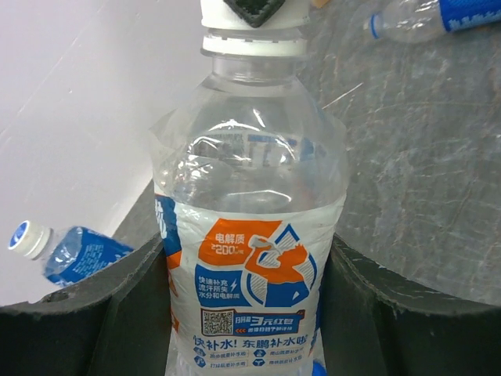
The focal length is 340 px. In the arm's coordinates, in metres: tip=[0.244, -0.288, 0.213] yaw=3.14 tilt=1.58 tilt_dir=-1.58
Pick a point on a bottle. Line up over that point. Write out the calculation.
Bottle: pixel (75, 251)
Going straight down, the gripper lands at: (397, 337)
Gap right in the image ≈ -0.227 m
Gap up in the image ≈ 0.082 m
Image right, in the arm's axes = (cos(yaw), sin(yaw)) = (cos(3.14), sin(3.14)) = (-1.000, 0.002)
Image up, in the arm's axes = (-sin(yaw), cos(yaw)) = (-0.002, -1.000)
Move = gap right * image right + gap up * image up = -0.227 * (-1.000, 0.002) + 0.082 * (-0.002, -1.000) = (0.227, -0.082) m
New position = tip + move = (0.244, -0.288) + (0.227, -0.082) = (0.471, -0.370) m
Length of the move = sqrt(0.227^2 + (-0.082)^2) = 0.241 m
Already lined up (within 0.02 m)? 0.241 >= 0.02, so no
